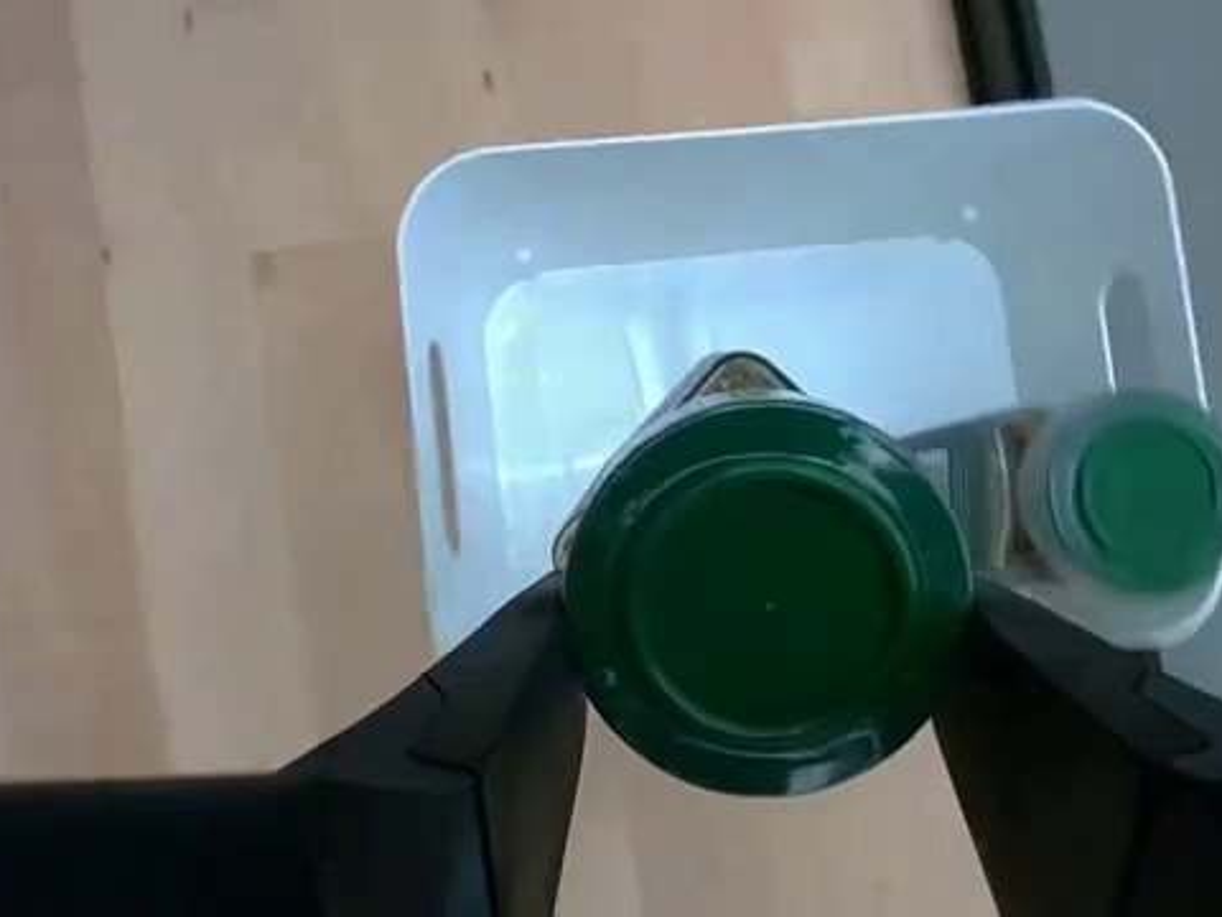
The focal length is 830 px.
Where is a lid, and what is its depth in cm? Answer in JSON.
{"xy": [770, 574], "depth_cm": 8.9}
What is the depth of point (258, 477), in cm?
26.8
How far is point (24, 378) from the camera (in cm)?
26.5
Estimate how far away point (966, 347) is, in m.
0.280
